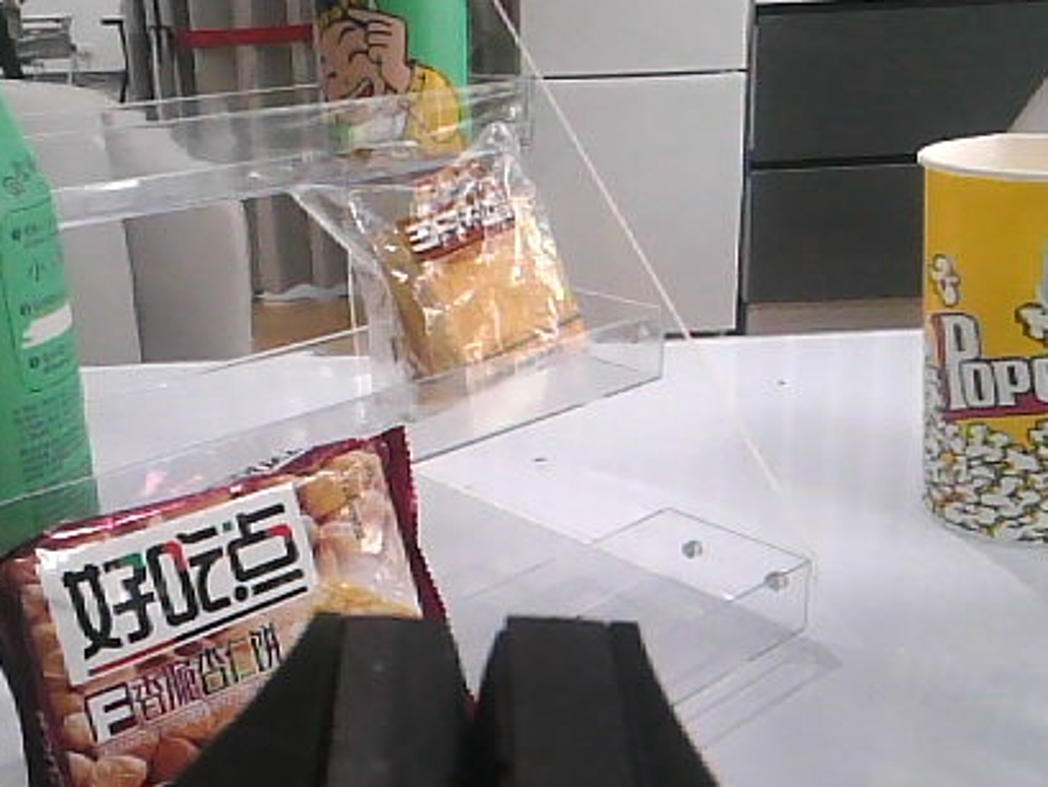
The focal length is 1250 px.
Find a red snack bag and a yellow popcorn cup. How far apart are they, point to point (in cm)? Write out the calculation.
Red snack bag: at (142, 621), depth ≈ 35.0 cm
Yellow popcorn cup: at (1013, 378), depth ≈ 56.5 cm
Gap in the image plane ≈ 34.1 cm
Depth gap = 56.5 − 35.0 = 21.5 cm
Total distance = √(gap in the image plane² + depth gap²) = √(34.1² + 21.5²) = 40.3 cm
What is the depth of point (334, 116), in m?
0.498
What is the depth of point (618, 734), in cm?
9.4
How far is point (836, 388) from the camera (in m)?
0.819
